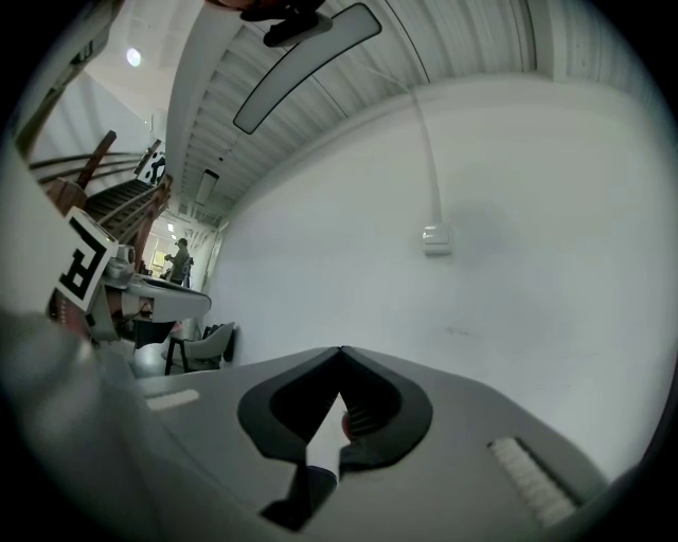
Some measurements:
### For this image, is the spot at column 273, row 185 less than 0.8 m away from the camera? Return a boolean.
false

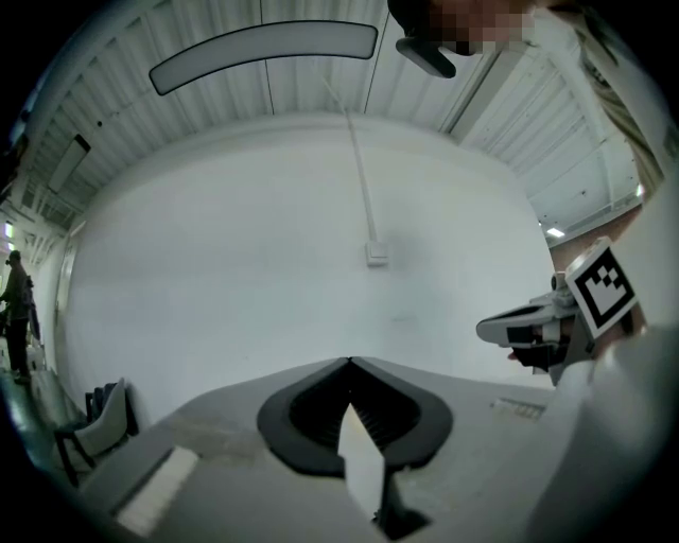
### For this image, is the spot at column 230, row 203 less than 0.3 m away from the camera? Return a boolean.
false

